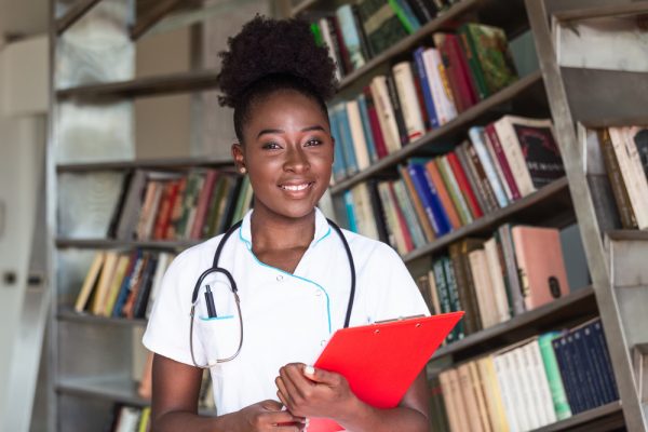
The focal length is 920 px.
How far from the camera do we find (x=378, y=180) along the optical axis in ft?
9.20

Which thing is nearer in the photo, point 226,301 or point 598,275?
point 226,301

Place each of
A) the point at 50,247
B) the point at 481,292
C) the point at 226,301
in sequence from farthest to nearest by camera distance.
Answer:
the point at 50,247 → the point at 481,292 → the point at 226,301

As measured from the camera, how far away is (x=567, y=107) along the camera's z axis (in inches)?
84.9

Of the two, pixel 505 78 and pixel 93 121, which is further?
pixel 93 121

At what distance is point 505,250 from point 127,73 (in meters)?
2.15

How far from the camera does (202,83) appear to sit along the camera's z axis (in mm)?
3412

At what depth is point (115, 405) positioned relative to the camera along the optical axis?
11.7ft

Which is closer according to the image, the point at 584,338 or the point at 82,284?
the point at 584,338

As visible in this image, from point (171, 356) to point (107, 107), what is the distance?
8.50 ft

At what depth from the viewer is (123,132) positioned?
12.7 ft

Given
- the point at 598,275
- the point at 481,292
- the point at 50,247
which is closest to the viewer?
the point at 598,275

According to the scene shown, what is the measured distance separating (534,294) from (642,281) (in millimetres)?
276

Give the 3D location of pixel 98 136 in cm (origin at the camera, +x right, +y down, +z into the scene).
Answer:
(-93, -33, 381)

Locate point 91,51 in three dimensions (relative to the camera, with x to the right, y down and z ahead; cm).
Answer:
(-97, -69, 385)

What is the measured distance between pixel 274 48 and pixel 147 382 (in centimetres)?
216

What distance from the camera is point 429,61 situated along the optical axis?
2.59m

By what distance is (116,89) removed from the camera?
11.8 feet

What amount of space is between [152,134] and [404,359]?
14.0ft

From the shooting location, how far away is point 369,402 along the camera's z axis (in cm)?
134

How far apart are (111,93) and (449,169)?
179 centimetres

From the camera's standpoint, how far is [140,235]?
353cm

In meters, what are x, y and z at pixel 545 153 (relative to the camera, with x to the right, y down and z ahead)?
(0.57, -0.16, 2.36)
